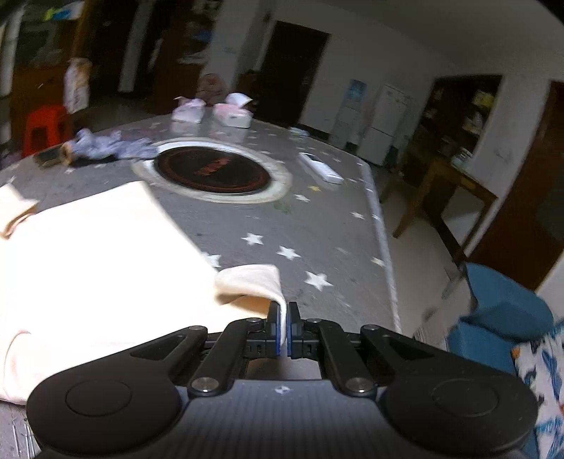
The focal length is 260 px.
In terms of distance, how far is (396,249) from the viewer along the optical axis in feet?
6.392

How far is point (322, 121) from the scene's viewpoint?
4374 millimetres

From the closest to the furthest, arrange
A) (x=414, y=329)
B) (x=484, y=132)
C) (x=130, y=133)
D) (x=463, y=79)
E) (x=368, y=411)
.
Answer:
(x=368, y=411) < (x=130, y=133) < (x=414, y=329) < (x=484, y=132) < (x=463, y=79)

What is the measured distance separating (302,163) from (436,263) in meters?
1.899

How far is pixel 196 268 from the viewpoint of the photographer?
245 mm

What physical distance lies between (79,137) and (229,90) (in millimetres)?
3897

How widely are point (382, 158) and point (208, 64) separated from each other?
3.312 metres

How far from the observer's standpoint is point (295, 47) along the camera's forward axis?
146.01 inches

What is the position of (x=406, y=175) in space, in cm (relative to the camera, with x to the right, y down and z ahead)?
(203.7, -112.7, 383.8)

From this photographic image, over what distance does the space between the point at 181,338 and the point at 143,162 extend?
437 millimetres

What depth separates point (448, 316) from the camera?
91.7 centimetres

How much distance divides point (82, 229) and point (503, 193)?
257.6 cm

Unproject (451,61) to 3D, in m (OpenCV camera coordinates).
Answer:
(2.885, -3.106, 2.909)

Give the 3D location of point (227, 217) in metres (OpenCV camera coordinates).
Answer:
(-0.072, -0.036, 0.346)

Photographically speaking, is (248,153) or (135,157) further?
(248,153)

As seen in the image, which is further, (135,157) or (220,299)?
(135,157)

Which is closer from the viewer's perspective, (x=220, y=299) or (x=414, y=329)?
(x=220, y=299)

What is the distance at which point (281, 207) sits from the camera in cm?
41.6

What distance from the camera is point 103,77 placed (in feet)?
9.889

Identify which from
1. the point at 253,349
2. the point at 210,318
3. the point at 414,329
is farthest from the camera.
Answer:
the point at 414,329

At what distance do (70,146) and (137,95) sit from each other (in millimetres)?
4573

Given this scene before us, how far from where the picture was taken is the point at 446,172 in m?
1.721

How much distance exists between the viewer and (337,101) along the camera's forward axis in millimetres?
4116
